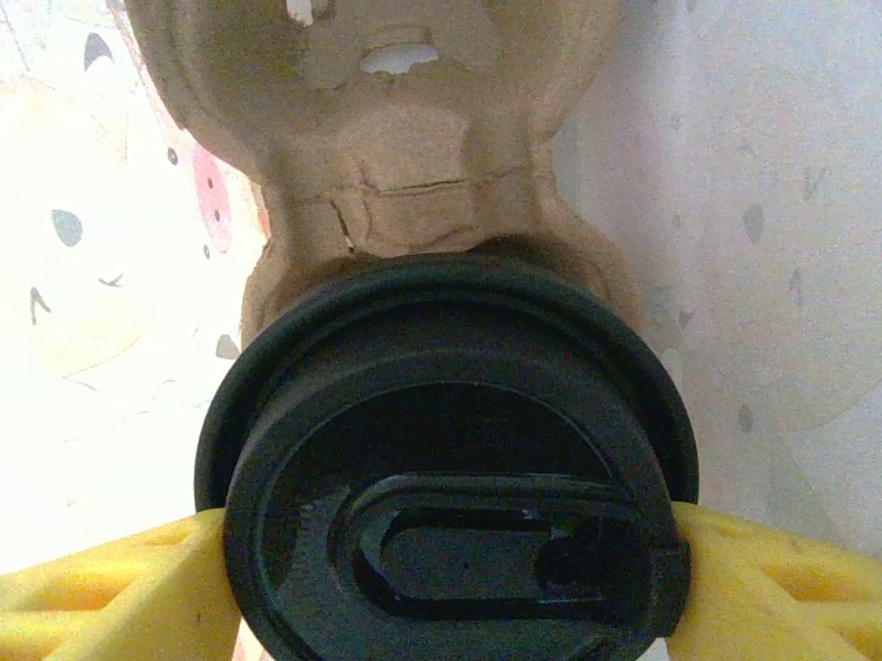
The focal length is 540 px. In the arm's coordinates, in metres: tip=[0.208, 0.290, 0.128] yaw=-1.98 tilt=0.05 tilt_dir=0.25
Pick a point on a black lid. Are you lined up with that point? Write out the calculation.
Black lid: at (448, 468)
Going straight down, the gripper lands at: (448, 534)
Gap right in the image ≈ 0.000 m
Gap up in the image ≈ 0.021 m
Image right, in the arm's axes = (cos(yaw), sin(yaw)) = (cos(-1.98), sin(-1.98)) = (-0.398, -0.917)
Image up, in the arm's axes = (-sin(yaw), cos(yaw)) = (0.917, -0.398)
Move = gap right × image right + gap up × image up = 0.000 × (-0.398, -0.917) + 0.021 × (0.917, -0.398) = (0.019, -0.008) m
Target = tip + move = (0.208, 0.290) + (0.019, -0.008) = (0.227, 0.282) m
Distance to move = √(0.019² + (-0.008)²) = 0.021 m
Lined up (within 0.02 m)? 0.021 ≥ 0.02, so no
